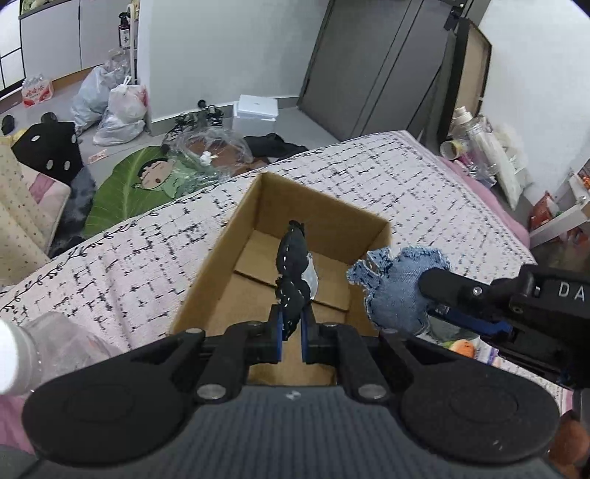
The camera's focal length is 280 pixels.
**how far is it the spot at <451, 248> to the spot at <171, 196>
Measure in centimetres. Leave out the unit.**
87.6

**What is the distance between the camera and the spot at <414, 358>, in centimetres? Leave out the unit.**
7.1

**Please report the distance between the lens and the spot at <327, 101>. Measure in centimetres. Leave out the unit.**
137.3

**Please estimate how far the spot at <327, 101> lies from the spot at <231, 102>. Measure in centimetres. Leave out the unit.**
53.1

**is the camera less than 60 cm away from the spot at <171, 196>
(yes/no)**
no

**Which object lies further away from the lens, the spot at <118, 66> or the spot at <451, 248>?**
spot at <118, 66>

